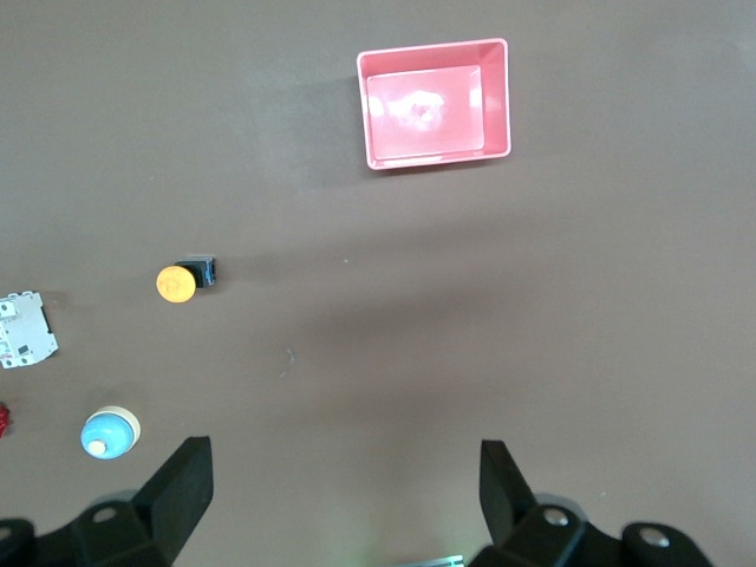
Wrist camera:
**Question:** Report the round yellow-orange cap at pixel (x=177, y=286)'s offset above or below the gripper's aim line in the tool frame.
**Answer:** In the tool frame, the round yellow-orange cap at pixel (x=177, y=286)'s up/down displacement from the approach line is 2.4 centimetres up.

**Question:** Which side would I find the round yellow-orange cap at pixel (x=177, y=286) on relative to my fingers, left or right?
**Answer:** Compared with the jaws, the round yellow-orange cap at pixel (x=177, y=286) is off to the left.

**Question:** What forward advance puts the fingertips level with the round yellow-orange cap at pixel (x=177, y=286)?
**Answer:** Counting only the direction the gripper points, the round yellow-orange cap at pixel (x=177, y=286) is ahead of the jaw tips by 30.7 centimetres.

